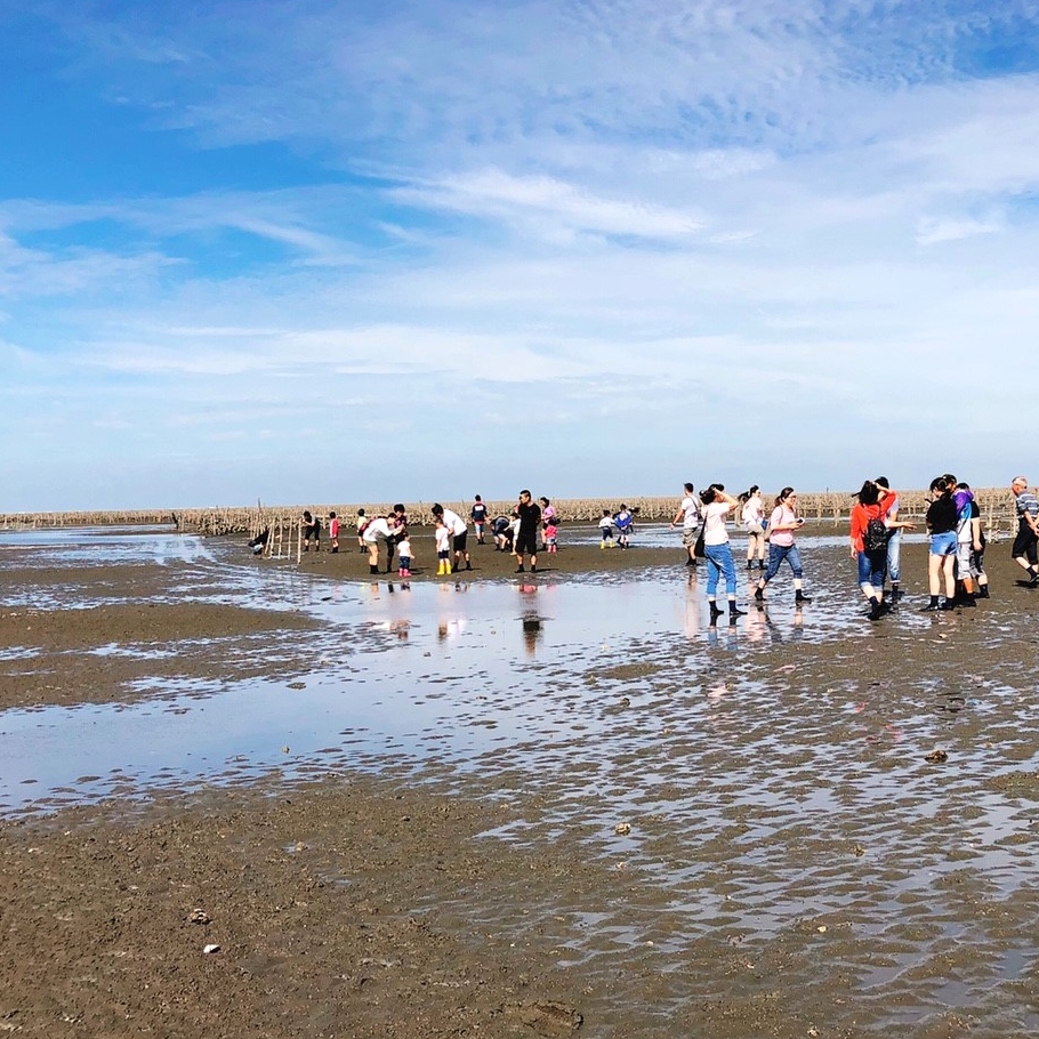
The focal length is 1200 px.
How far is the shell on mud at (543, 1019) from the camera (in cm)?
532.4
